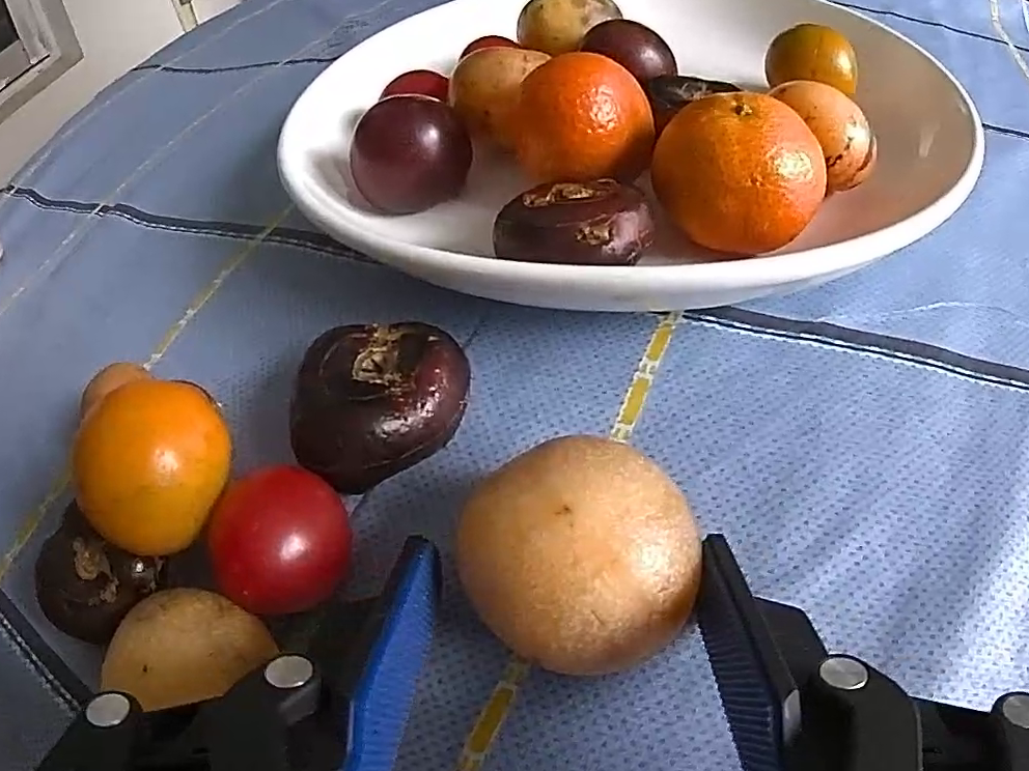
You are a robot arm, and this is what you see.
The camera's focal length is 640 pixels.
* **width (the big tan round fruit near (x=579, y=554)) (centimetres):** 4
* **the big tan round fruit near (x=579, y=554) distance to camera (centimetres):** 10
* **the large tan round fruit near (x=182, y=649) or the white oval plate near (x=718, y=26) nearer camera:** large tan round fruit
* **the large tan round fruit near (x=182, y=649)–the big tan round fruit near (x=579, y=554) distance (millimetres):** 77
